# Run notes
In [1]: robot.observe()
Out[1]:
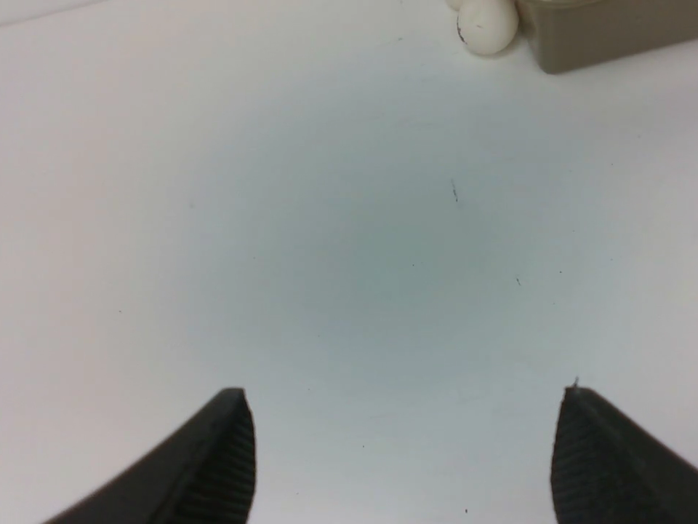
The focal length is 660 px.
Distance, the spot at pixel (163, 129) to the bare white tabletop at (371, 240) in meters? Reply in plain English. The 3D distance between the spot at pixel (163, 129) and the bare white tabletop at (371, 240) comes to 0.172 meters.
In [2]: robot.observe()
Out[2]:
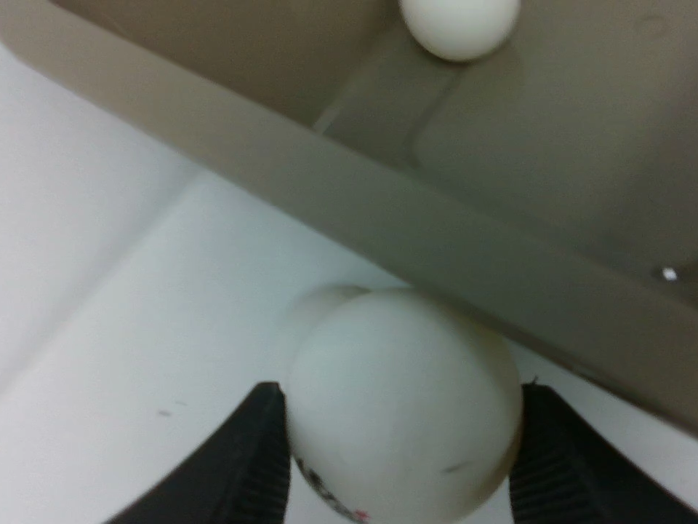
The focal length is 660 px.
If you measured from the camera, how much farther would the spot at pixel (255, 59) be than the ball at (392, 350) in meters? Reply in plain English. The depth of the spot at pixel (255, 59) exceeds that of the ball at (392, 350) by 0.105 meters.
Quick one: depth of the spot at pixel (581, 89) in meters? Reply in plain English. The camera is separated from the spot at pixel (581, 89) by 0.218 meters.
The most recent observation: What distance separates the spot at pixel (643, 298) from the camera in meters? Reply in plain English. The z-distance from the camera to the spot at pixel (643, 298) is 0.085 meters.
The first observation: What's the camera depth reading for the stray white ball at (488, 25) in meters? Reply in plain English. The stray white ball at (488, 25) sits 0.411 meters from the camera.
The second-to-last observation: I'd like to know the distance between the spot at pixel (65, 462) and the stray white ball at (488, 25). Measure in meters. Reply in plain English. The distance from the spot at pixel (65, 462) to the stray white ball at (488, 25) is 0.349 meters.
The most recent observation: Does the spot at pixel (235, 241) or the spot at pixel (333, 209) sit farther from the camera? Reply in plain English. Of the spot at pixel (235, 241) and the spot at pixel (333, 209), the camera is farther from the spot at pixel (235, 241).
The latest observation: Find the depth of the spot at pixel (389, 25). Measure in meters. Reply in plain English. The camera is separated from the spot at pixel (389, 25) by 0.240 meters.
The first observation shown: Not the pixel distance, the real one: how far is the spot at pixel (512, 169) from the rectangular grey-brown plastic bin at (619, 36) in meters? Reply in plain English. The actual distance between the spot at pixel (512, 169) and the rectangular grey-brown plastic bin at (619, 36) is close to 0.101 meters.
